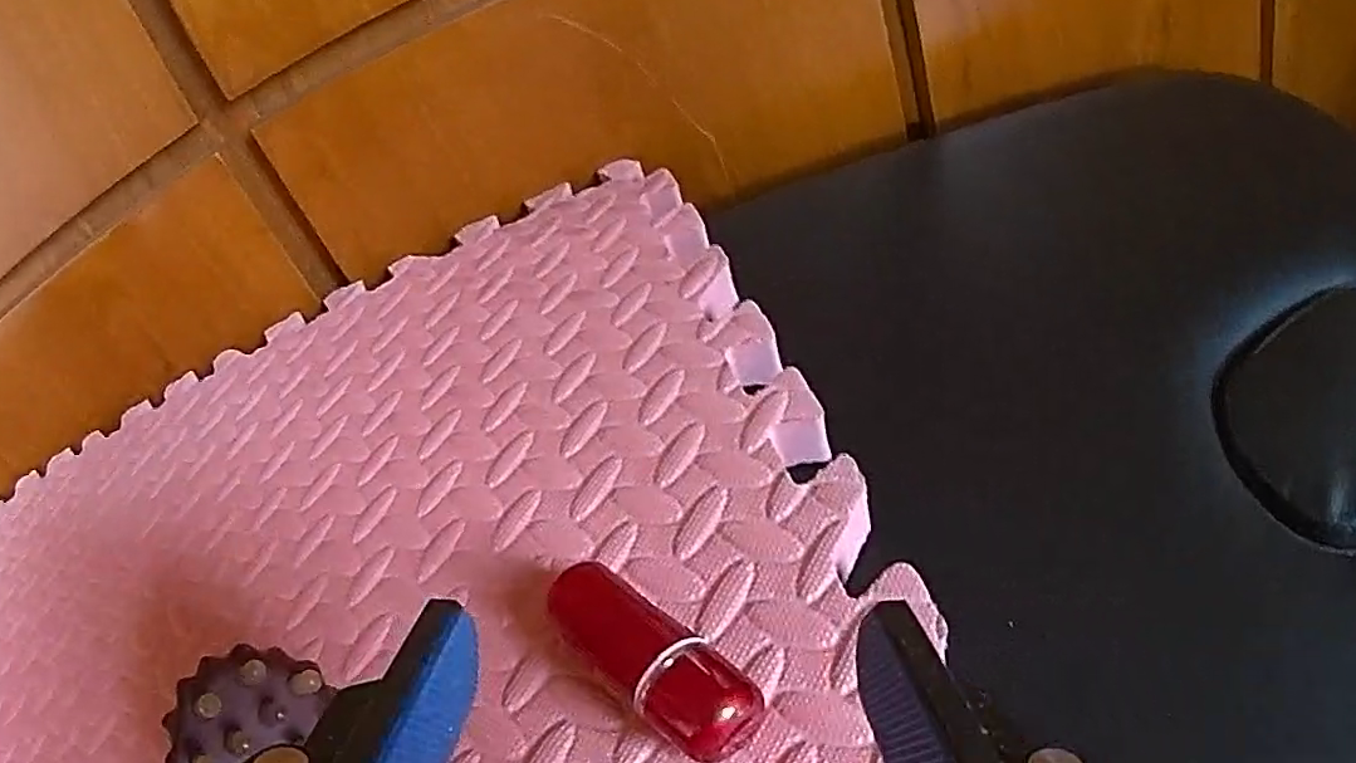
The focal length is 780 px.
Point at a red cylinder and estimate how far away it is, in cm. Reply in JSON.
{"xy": [685, 689], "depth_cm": 18.2}
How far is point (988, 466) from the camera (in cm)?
24.1
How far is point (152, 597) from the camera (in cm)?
30.3
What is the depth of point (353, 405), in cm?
35.1
